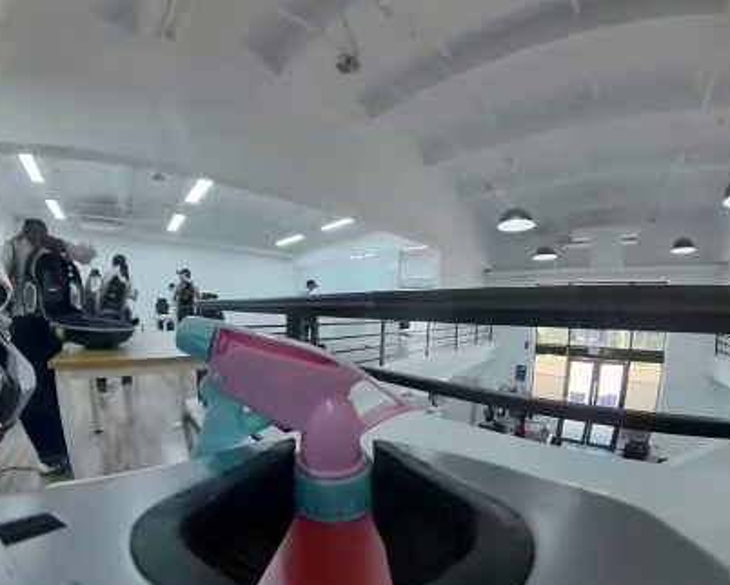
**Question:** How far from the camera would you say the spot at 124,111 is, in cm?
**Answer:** The camera sees the spot at 124,111 at a depth of 177.0 cm.

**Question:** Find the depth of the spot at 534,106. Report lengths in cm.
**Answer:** The camera is separated from the spot at 534,106 by 331.4 cm.

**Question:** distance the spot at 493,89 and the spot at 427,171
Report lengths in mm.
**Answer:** The real-world distance between the spot at 493,89 and the spot at 427,171 is approximately 2002 mm.

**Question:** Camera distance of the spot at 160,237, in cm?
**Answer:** Relative to the camera, the spot at 160,237 sits at a depth of 604.9 cm.

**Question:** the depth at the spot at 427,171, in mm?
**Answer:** The spot at 427,171 lies at roughly 5048 mm from the camera.

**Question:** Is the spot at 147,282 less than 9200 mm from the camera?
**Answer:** yes

